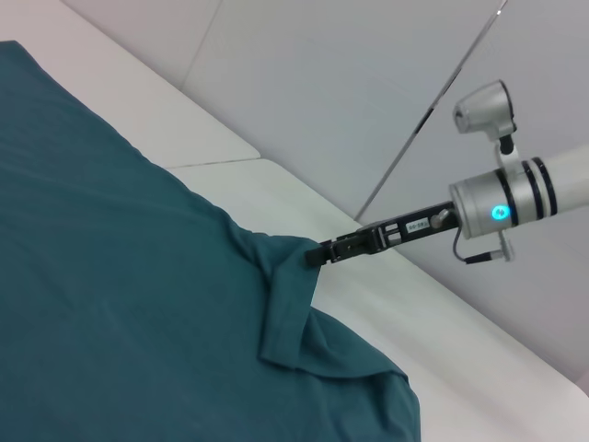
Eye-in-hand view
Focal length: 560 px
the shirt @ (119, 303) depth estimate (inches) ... 16
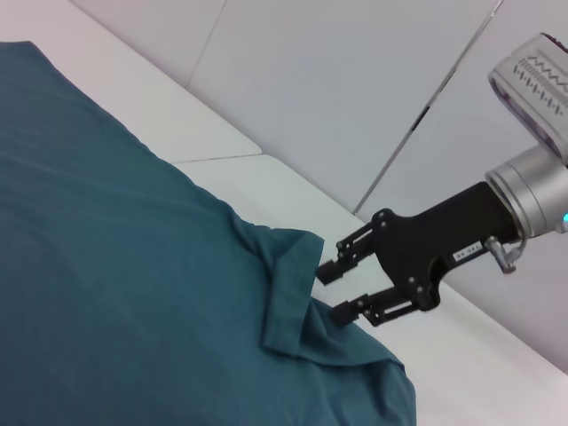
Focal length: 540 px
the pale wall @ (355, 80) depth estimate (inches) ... 33
